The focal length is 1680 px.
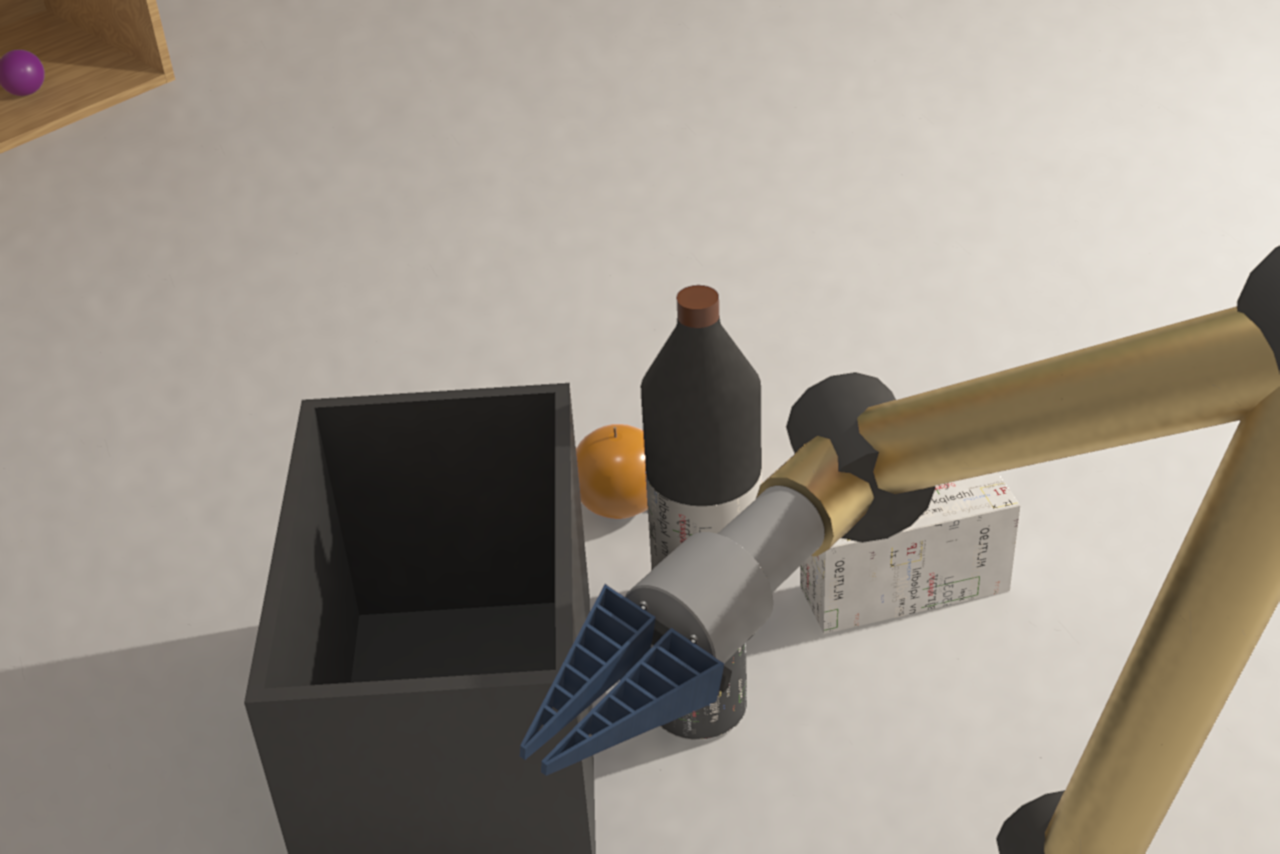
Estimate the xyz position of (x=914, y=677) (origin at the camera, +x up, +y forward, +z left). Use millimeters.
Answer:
(-194, 1302, -212)

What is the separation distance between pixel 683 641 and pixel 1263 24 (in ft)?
5.20

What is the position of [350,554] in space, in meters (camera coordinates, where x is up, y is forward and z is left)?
(-0.101, 1.338, 0.230)

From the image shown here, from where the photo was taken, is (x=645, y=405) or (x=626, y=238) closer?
(x=645, y=405)

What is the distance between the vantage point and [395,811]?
3.574ft

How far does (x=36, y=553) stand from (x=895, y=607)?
0.74 metres

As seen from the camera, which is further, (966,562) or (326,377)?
(326,377)

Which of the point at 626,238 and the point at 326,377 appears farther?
the point at 626,238

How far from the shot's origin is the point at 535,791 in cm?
108.2

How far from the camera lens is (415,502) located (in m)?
1.31

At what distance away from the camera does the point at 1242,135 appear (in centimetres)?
191.8

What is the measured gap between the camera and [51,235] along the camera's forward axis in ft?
6.16

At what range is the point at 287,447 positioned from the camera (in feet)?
5.12

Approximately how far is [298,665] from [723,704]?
314 mm

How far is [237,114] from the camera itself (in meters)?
2.08

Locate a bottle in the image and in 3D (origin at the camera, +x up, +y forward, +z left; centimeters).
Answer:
[699, 427], at (0.0, 118.9, -4.2)

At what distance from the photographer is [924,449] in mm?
948

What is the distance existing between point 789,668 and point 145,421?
0.68 m
